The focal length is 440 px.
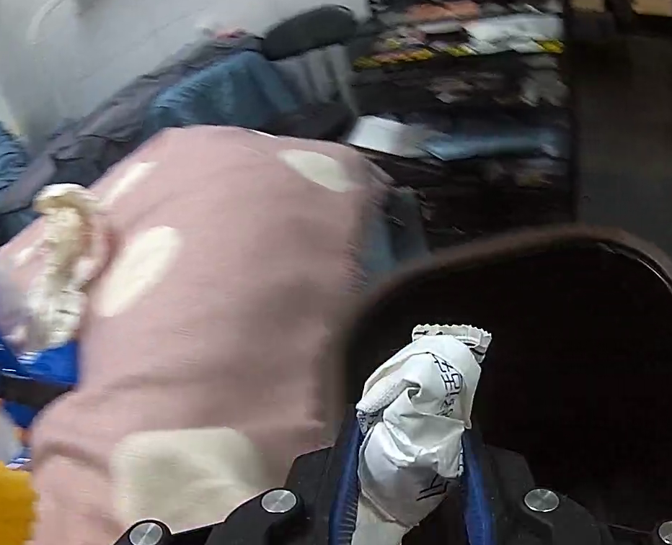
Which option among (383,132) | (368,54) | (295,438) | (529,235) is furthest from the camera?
(383,132)

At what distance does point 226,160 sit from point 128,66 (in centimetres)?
173.7

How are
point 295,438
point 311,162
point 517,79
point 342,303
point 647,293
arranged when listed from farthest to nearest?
point 517,79, point 311,162, point 342,303, point 647,293, point 295,438

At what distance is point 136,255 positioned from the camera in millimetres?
277

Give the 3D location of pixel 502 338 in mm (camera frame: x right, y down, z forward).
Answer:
(115, 45, 290)

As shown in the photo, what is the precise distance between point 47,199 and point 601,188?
4.835 feet

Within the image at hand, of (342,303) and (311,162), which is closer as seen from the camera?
(342,303)

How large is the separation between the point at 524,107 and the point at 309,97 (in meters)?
0.913

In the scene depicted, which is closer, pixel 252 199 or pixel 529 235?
pixel 529 235

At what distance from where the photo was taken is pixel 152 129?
939mm

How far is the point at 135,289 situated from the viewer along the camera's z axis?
0.819 feet

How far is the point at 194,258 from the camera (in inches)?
9.91

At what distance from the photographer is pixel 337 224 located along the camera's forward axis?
1.087ft

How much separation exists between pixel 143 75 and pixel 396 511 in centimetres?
123.5

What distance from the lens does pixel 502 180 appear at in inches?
25.56

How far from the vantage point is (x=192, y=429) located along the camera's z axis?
0.161 meters

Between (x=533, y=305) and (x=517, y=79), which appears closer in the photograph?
(x=533, y=305)

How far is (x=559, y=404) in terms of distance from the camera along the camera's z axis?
343 mm

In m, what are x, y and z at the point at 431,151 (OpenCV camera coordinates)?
(0.147, -0.195, 0.679)

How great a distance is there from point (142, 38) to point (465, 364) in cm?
191.5

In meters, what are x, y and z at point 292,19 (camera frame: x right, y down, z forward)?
(-0.155, -0.743, 1.155)

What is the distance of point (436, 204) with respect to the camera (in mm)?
927

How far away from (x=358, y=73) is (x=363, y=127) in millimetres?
113
